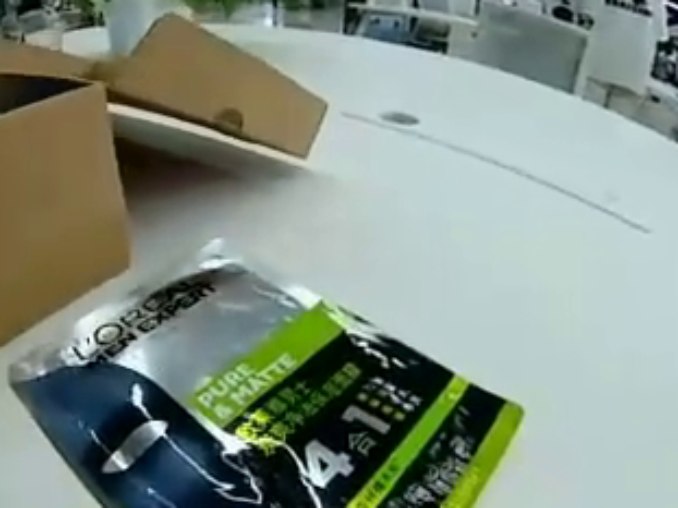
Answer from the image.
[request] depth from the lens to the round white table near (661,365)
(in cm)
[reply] About 18.4 cm
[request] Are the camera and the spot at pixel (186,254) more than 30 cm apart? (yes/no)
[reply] No
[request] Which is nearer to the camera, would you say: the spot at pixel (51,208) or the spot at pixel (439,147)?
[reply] The spot at pixel (51,208)
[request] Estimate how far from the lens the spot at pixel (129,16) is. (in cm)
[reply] About 58.2 cm
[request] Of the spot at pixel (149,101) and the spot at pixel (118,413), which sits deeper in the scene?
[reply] The spot at pixel (149,101)
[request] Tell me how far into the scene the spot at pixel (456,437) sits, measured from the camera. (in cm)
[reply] About 14.1 cm
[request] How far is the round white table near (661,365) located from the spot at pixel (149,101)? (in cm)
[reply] About 26.8 cm
